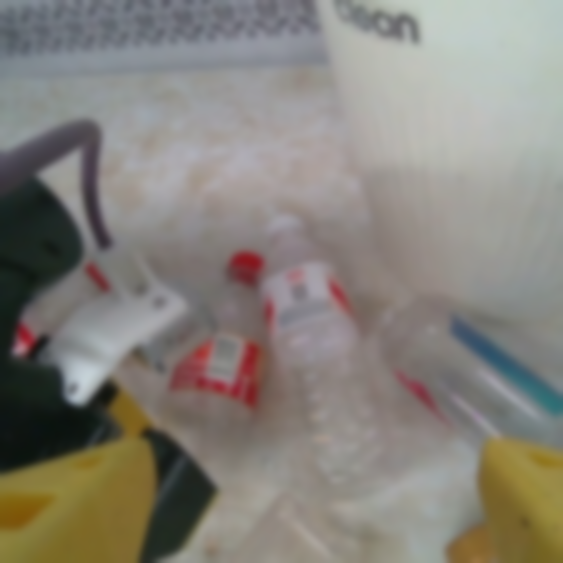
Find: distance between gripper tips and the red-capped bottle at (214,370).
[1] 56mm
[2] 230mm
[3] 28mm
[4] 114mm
2
